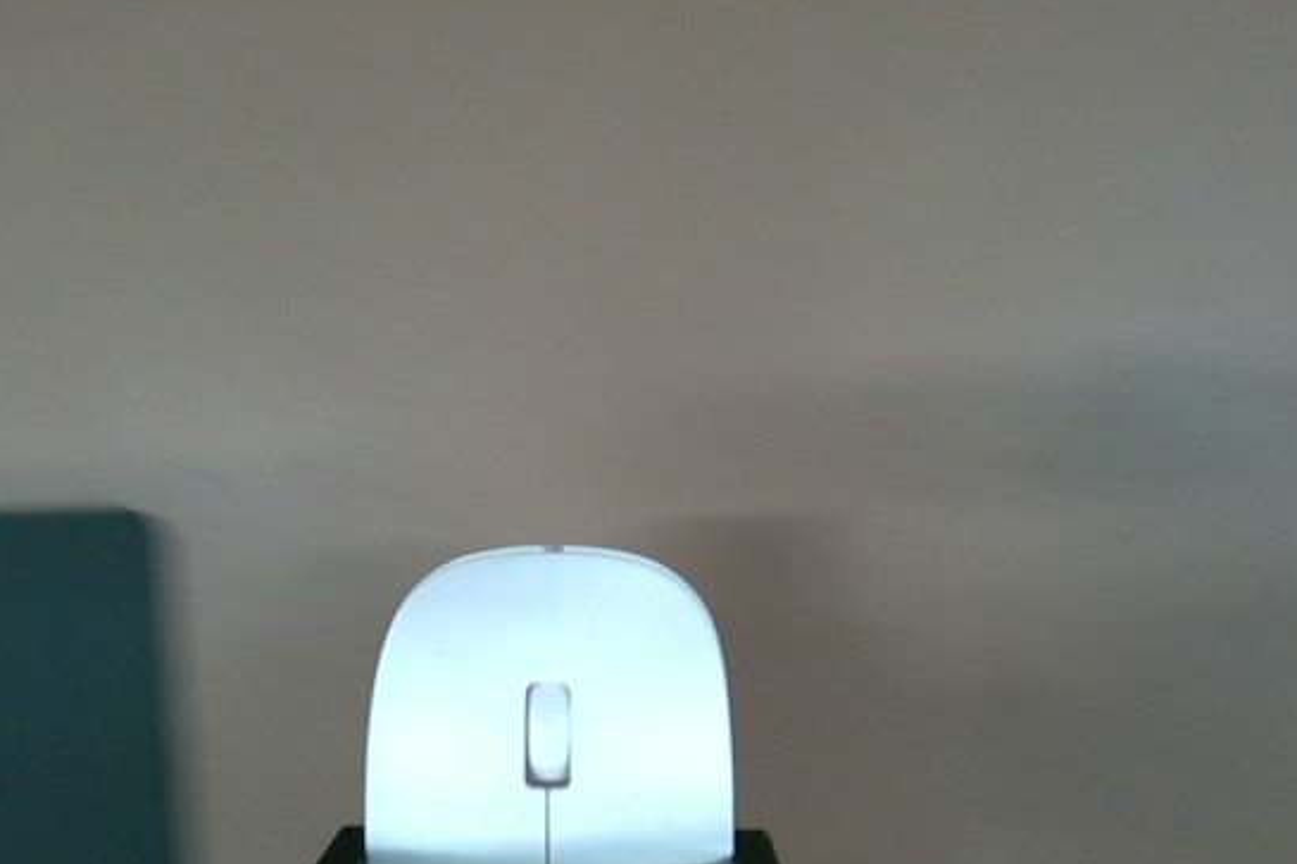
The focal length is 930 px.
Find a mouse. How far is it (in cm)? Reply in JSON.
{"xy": [550, 748], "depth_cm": 14.6}
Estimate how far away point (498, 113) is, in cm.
22.0
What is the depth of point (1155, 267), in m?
0.216
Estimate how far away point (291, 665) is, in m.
0.237
